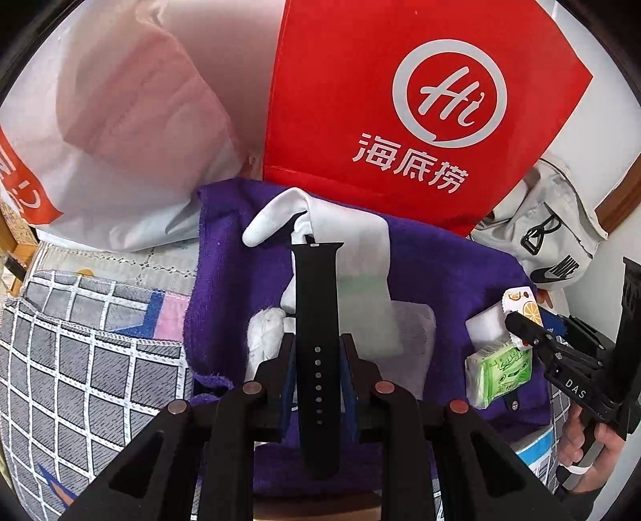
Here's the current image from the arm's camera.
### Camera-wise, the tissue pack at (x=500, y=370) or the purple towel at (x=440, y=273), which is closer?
tissue pack

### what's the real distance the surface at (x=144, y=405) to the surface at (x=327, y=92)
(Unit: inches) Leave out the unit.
9.5

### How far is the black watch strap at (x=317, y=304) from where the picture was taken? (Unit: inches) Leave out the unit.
4.6

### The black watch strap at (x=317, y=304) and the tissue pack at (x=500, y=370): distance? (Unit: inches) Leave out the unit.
6.6

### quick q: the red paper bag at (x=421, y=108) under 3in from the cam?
no

